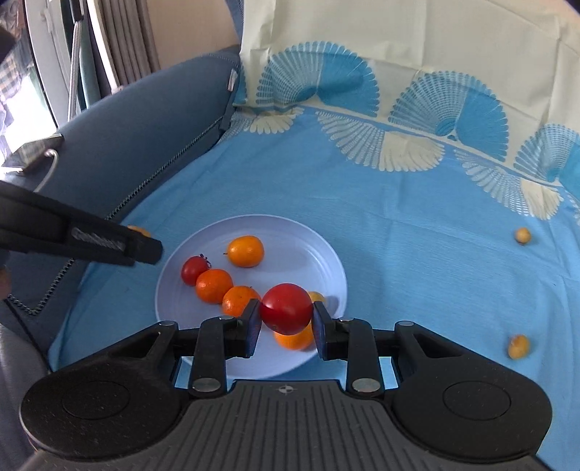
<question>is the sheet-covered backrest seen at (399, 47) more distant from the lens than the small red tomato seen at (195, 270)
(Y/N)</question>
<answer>Y</answer>
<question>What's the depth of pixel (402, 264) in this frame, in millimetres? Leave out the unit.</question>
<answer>302</answer>
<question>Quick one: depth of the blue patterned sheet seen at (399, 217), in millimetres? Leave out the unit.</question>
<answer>348</answer>
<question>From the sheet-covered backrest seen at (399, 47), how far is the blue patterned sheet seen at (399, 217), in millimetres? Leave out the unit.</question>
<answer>348</answer>
